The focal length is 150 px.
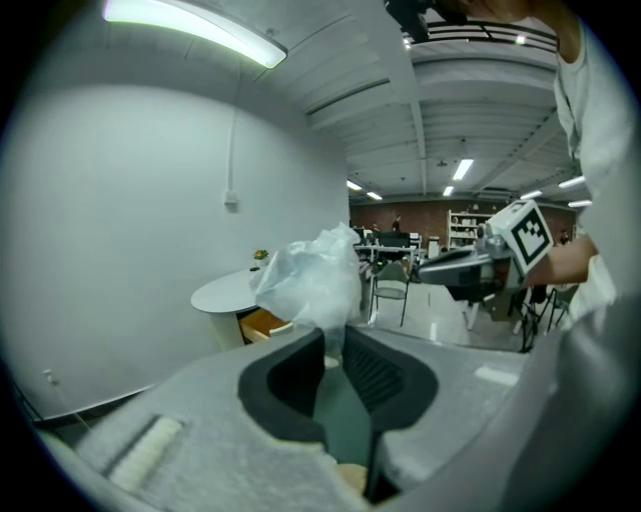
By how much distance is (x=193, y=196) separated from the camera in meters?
0.794

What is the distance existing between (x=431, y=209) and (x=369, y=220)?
7.362 ft

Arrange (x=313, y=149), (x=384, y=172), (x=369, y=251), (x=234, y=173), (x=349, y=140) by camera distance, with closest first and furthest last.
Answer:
(x=234, y=173) < (x=313, y=149) < (x=349, y=140) < (x=384, y=172) < (x=369, y=251)

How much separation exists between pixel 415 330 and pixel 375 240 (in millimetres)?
3024

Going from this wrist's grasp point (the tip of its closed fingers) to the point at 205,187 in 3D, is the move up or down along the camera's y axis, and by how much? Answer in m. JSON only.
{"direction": "up", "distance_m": 0.519}

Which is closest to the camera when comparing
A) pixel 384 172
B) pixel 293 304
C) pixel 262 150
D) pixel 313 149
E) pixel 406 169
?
pixel 293 304

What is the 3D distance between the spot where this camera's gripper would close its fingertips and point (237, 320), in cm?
73.8

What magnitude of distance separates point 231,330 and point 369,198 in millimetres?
5281

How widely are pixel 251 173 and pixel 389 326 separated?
235.8cm

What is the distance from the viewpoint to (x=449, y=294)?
2450mm

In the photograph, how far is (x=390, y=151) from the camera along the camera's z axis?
2460 millimetres

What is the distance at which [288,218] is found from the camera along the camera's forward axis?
1505mm

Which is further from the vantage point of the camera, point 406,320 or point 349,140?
point 349,140

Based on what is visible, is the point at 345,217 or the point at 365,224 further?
the point at 365,224

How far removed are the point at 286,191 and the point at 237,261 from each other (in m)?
0.835

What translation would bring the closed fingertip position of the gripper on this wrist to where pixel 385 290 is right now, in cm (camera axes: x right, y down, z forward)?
(85.1, 47.6, 193.4)

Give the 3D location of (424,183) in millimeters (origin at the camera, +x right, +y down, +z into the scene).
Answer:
(2843, -2019, 3655)

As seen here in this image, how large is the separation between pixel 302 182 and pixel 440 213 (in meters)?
5.133

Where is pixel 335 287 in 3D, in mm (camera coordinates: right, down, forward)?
(7, 23, 98)

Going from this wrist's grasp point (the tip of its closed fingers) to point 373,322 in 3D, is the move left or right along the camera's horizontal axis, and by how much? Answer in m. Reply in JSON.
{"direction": "right", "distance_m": 0.673}

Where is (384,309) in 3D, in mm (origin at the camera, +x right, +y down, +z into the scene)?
(965, 917, 2294)

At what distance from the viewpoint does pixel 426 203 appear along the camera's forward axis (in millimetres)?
4503

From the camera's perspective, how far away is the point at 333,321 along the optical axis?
95 millimetres

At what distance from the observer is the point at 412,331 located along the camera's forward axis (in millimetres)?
1672

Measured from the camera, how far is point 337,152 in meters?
2.118

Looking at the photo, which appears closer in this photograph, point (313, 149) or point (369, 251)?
point (313, 149)

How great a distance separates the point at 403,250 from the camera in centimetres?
372.7
